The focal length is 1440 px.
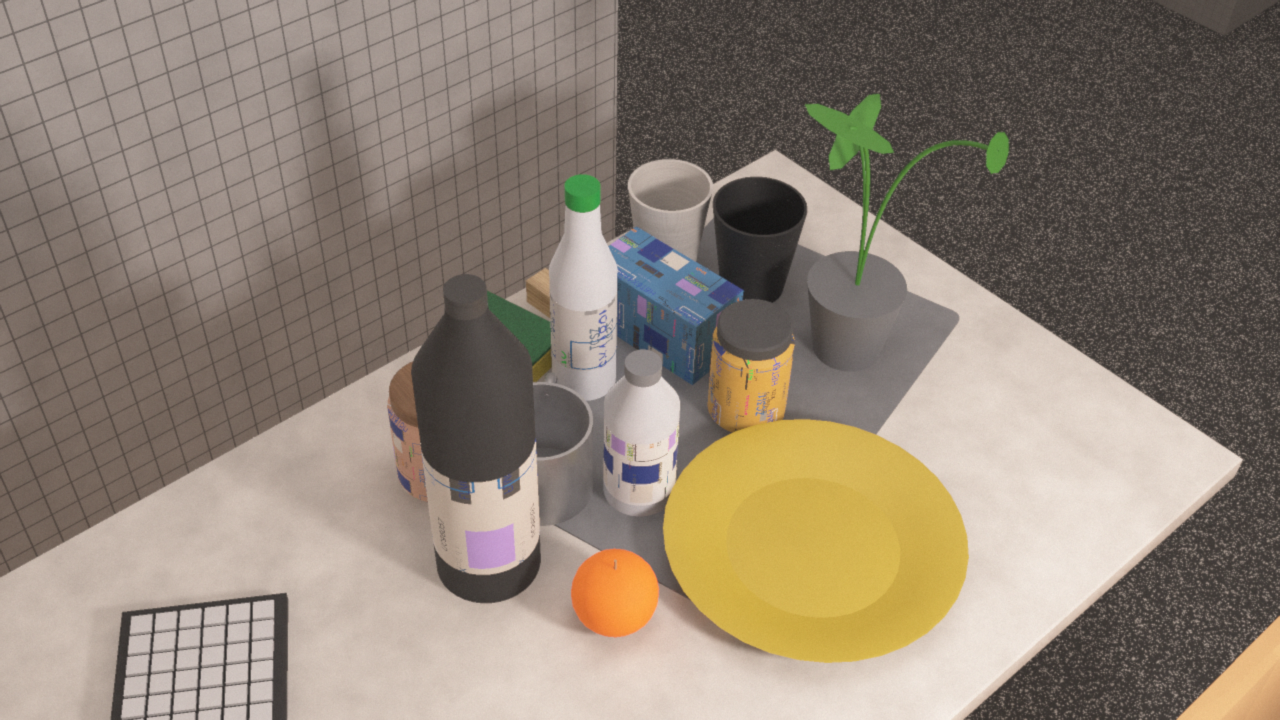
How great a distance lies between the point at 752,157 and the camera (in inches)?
115.70

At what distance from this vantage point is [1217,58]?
3.230 metres

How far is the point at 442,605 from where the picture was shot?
118.3cm

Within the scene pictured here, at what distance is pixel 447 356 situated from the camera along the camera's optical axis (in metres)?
1.011

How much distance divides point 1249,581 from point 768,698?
137.5 cm

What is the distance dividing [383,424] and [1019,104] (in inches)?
84.37

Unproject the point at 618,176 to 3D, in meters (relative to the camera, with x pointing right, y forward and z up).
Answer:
(-0.043, 2.886, 0.367)

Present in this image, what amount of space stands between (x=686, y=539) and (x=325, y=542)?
0.307 m

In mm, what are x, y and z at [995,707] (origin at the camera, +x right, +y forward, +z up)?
(506, 2052, -495)

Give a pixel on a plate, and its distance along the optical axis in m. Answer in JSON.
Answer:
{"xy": [816, 541], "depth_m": 1.230}

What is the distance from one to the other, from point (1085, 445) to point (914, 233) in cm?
150.0

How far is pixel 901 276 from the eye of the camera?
135.1 centimetres

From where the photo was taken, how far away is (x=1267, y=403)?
2484 mm

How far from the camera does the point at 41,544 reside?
160.2 cm

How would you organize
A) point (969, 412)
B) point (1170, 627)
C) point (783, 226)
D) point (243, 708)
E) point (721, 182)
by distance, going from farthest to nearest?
point (1170, 627) → point (721, 182) → point (783, 226) → point (969, 412) → point (243, 708)

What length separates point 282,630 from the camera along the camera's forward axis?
1147 mm

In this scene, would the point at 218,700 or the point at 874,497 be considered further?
the point at 874,497

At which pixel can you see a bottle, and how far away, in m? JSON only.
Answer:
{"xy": [478, 448], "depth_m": 1.048}

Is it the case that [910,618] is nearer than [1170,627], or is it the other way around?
[910,618]
